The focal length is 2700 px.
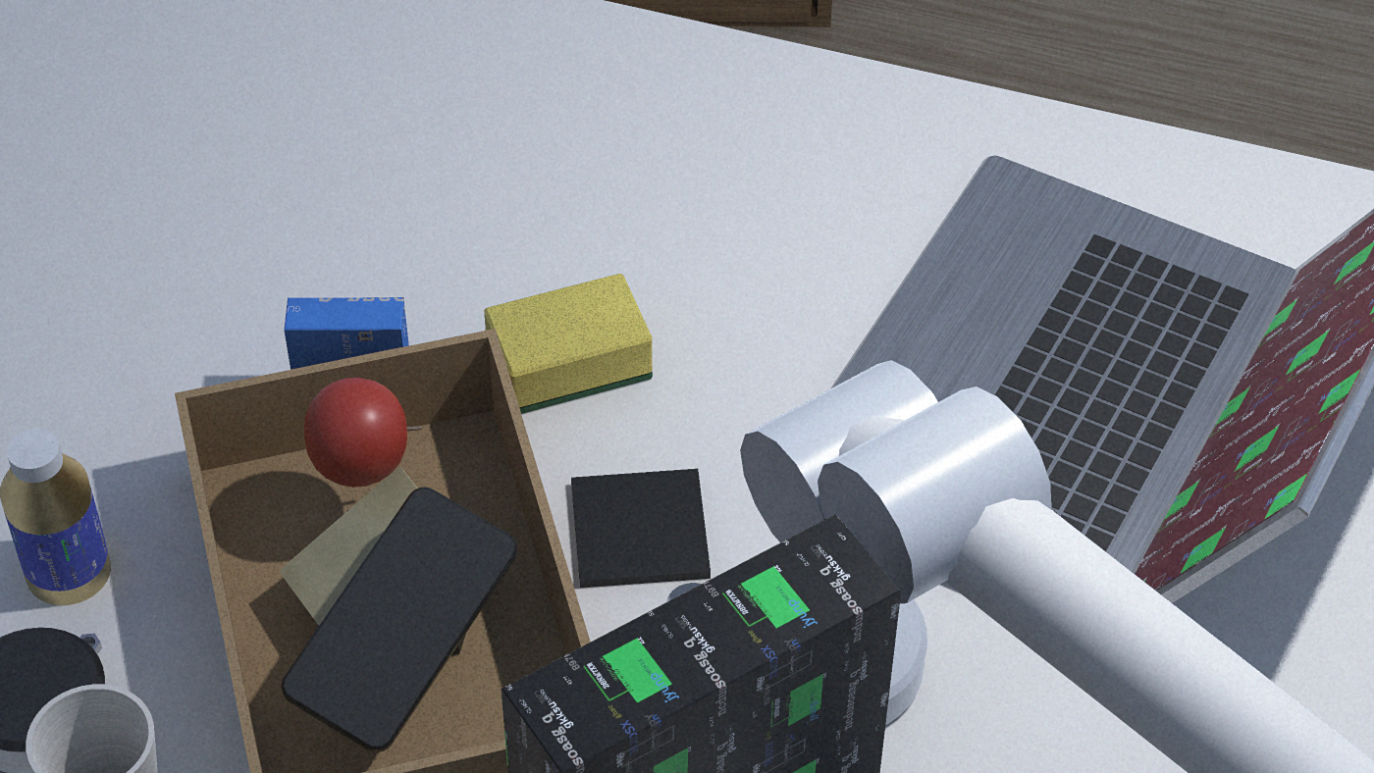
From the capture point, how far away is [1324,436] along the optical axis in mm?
1480

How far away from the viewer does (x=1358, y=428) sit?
1.726 meters

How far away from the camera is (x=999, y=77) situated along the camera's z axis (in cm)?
316.5

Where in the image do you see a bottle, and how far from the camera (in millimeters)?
(53, 520), 1568 millimeters

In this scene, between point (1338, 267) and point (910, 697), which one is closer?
point (910, 697)

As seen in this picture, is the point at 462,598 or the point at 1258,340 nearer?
the point at 462,598

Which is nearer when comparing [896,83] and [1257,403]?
[1257,403]

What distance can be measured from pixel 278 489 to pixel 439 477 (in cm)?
10.0

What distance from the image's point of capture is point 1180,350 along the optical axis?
175.0 centimetres

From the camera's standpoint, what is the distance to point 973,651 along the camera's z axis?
1614mm

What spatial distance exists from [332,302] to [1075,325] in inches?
18.99

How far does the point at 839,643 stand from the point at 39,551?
54.4 centimetres

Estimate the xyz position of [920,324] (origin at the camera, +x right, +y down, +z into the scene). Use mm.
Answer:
(153, -41, 1764)

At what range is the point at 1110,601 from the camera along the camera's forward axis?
52.91 inches

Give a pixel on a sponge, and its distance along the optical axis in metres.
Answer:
(572, 341), 1.714 metres

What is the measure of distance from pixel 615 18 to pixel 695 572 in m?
0.506

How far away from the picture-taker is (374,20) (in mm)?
1964

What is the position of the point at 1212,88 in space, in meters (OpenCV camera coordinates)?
(0.615, -0.349, 3.155)

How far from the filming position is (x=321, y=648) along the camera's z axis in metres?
1.524
